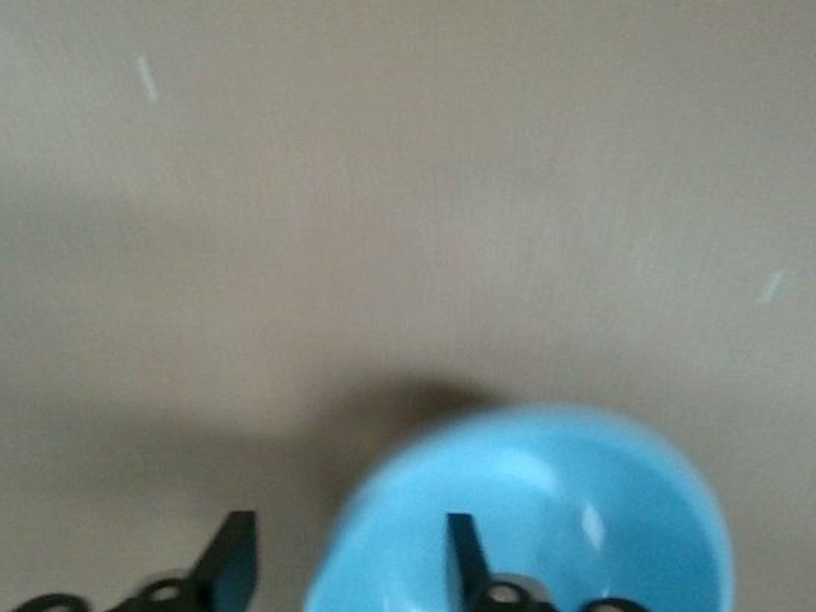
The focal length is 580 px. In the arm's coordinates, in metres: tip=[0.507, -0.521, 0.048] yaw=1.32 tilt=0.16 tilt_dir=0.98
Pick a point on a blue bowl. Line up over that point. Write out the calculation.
Blue bowl: at (587, 505)
Spot straight below the gripper: (346, 552)
Error right in the image ≈ 0.087 m
Error up in the image ≈ 0.000 m
Image right, in the arm's axes = (cos(yaw), sin(yaw)) = (cos(1.32), sin(1.32)) = (0.248, 0.969)
Image up, in the arm's axes = (-sin(yaw), cos(yaw)) = (-0.969, 0.248)
Move = error right · image right + error up · image up = 0.087 · (0.248, 0.969) + 0.000 · (-0.969, 0.248) = (0.022, 0.084) m
Target = tip + move = (0.507, -0.521) + (0.022, 0.084) = (0.529, -0.437) m
Distance to move = √(0.022² + 0.084²) = 0.087 m
Lined up already (within 0.02 m)? 0.087 ≥ 0.02, so no
